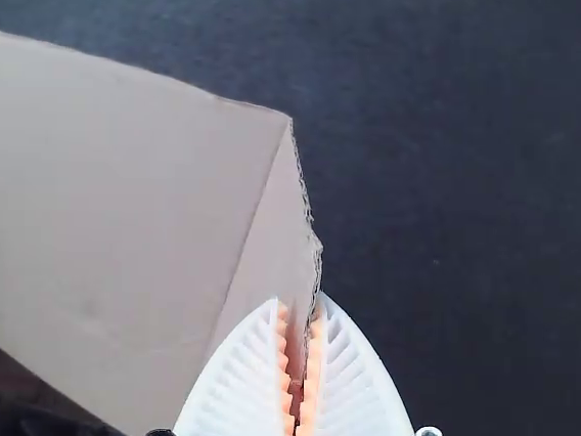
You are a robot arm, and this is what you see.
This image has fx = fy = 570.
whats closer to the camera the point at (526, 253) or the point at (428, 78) The point at (526, 253) is nearer.
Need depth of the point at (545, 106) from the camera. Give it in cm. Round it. The point at (545, 106) sits about 37cm away.
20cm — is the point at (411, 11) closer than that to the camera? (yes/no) No
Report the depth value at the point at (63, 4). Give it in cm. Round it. The point at (63, 4) sits about 44cm away.
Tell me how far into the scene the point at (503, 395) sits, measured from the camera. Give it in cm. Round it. About 27cm.
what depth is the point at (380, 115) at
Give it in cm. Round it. It's roughly 37cm from the lens.
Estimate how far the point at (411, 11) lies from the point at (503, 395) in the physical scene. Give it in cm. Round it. It's about 30cm.
